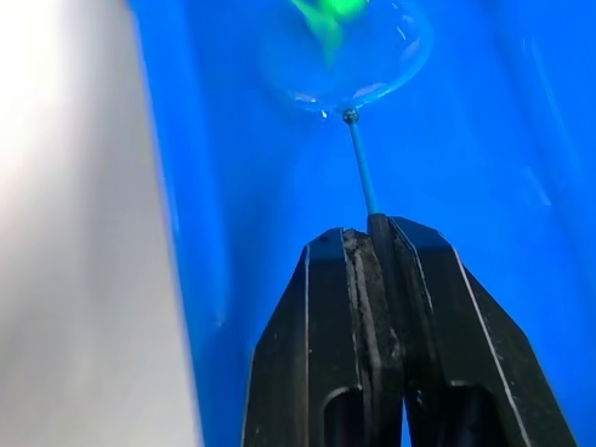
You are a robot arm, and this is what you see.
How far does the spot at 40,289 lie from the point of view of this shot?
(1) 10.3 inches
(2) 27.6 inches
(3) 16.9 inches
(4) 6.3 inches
4

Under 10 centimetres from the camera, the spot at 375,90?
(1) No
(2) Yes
1

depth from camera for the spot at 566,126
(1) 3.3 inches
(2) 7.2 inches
2

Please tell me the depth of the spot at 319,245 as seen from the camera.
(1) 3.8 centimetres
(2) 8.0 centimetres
2

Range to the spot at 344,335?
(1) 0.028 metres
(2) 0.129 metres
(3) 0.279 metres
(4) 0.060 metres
4

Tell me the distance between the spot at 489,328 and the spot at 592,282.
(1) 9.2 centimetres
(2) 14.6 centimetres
2

